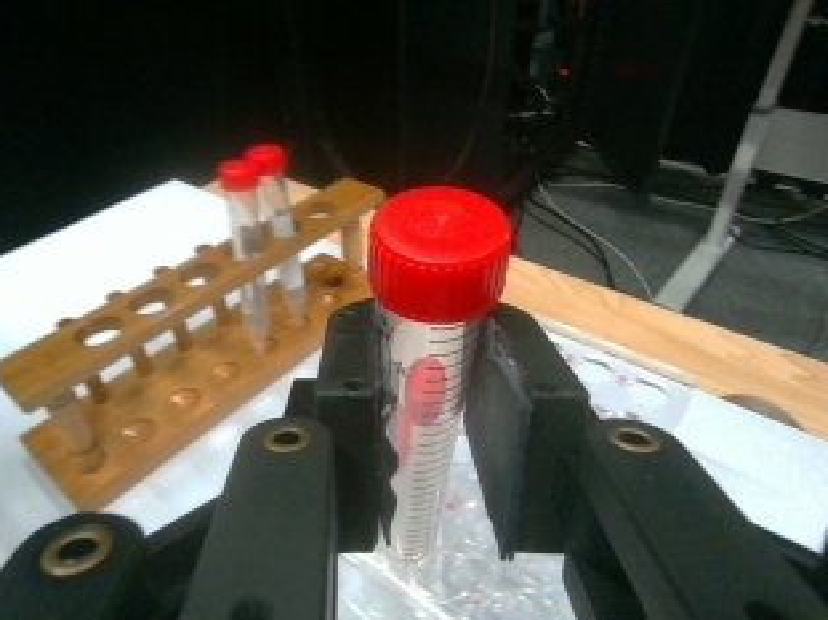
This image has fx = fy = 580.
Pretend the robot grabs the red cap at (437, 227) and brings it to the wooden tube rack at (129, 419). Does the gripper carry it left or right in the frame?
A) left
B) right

A

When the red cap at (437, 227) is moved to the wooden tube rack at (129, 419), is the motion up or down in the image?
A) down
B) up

A

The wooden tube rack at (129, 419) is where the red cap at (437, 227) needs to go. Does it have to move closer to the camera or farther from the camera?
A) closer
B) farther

B

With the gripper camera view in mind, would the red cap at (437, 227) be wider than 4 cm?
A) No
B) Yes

A

